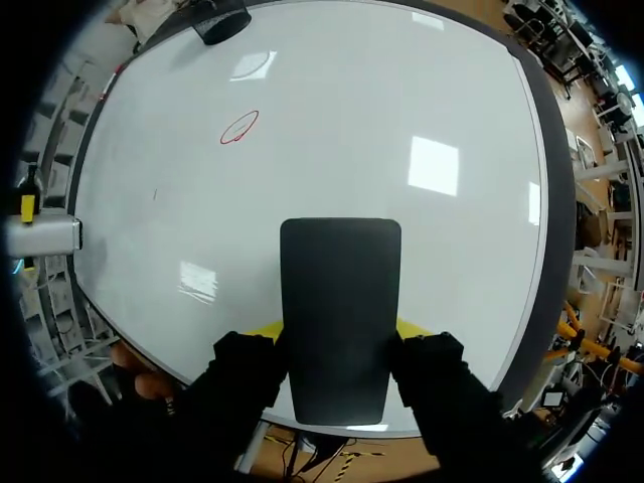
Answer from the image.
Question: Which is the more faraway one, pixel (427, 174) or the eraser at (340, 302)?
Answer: pixel (427, 174)

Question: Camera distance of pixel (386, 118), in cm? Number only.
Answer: 15.9

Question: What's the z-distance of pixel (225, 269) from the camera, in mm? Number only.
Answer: 174

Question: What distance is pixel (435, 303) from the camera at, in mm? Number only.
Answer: 163

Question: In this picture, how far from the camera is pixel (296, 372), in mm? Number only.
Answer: 83

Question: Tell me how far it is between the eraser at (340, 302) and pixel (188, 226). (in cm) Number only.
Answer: 17.8

